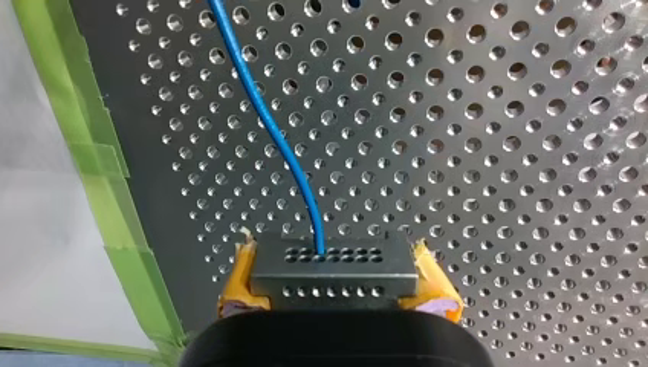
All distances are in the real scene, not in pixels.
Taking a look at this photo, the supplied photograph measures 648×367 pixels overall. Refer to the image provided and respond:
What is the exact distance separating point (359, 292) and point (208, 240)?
0.25 metres

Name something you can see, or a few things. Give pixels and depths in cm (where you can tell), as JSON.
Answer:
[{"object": "green tape", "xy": [115, 190], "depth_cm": 33.5}, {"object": "grey connector", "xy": [332, 269], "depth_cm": 11.4}, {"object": "blue cable", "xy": [268, 115]}]

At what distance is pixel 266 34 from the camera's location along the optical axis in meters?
0.25

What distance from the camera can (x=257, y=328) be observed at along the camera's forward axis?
0.267 ft

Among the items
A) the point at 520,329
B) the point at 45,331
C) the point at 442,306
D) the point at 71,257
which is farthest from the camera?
the point at 45,331

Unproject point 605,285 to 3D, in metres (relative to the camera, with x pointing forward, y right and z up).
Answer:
(0.292, 0.177, -0.056)

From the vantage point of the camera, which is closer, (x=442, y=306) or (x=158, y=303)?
(x=442, y=306)

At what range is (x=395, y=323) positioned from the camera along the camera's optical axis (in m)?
0.08

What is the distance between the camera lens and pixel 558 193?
26.4 centimetres

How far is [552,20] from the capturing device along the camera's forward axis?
0.22 metres

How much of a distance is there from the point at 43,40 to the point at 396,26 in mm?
214

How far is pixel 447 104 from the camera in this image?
250 millimetres

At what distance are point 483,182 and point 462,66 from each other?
7.1 cm

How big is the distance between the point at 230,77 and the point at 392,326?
0.22 m

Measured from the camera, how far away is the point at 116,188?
1.098 ft

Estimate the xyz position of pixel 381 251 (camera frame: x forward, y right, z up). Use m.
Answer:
(0.121, 0.015, -0.015)

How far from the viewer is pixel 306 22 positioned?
0.794ft

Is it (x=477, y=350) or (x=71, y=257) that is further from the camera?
(x=71, y=257)
